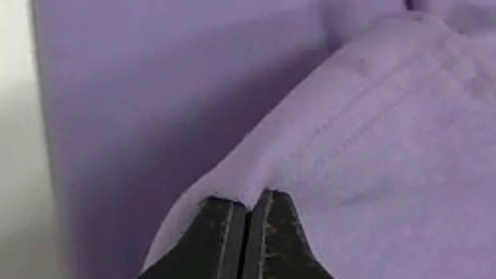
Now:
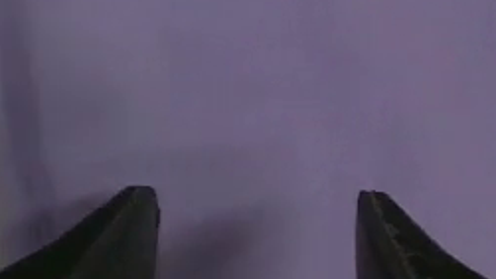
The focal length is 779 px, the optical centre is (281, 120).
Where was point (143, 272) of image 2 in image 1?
on the gripper
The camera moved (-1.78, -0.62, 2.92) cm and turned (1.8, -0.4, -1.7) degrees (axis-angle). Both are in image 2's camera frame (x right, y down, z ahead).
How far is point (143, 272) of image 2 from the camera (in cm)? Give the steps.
In image 1: it moves with the camera, so can't triangulate
Depth ~ 13.7 cm
